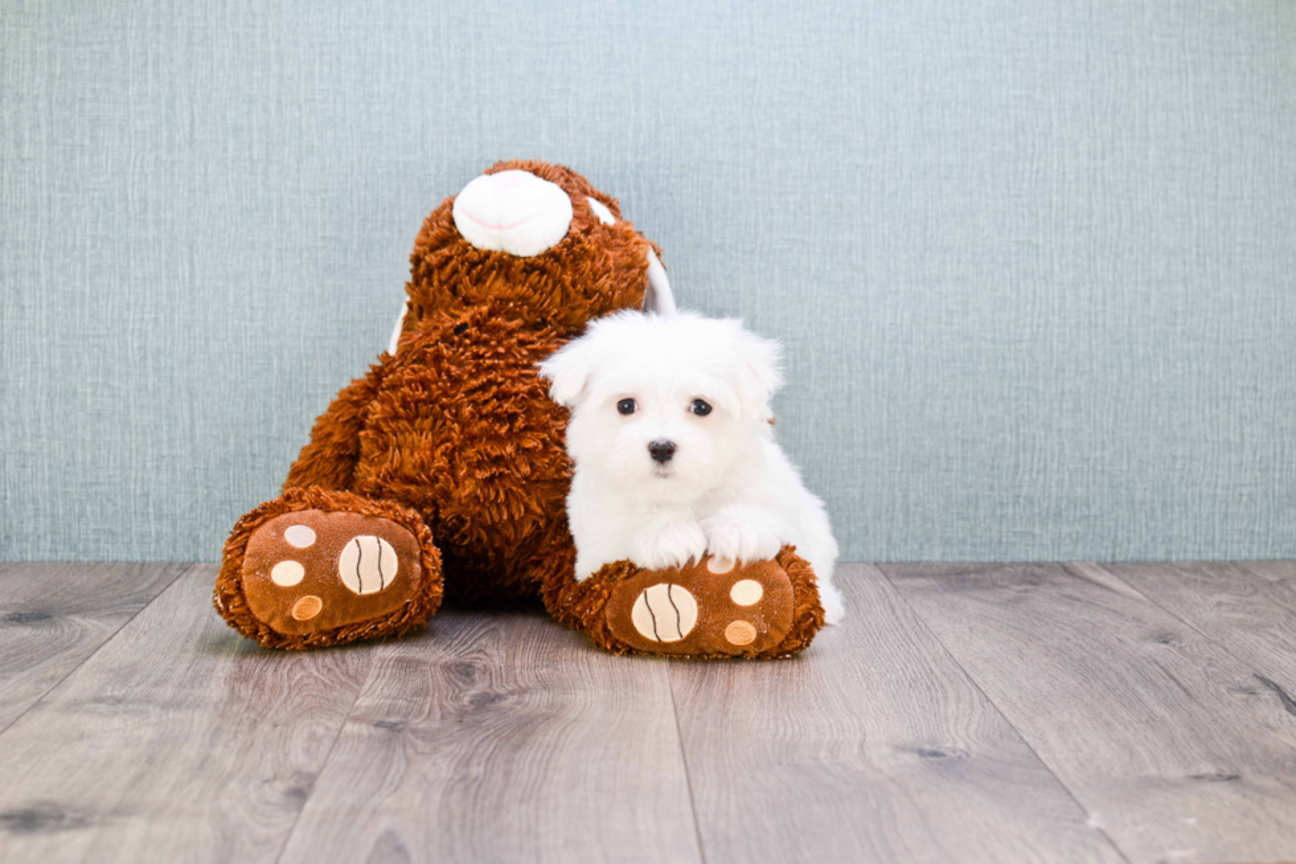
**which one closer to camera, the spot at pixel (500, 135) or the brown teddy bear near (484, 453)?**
The brown teddy bear near (484, 453).

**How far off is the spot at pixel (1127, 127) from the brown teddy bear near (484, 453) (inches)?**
~20.7 in.

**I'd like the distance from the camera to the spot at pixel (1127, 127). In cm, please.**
~120.9 cm.

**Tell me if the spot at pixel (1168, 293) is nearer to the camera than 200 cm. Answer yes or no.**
Yes.

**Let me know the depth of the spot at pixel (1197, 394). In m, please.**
~1.232 m.

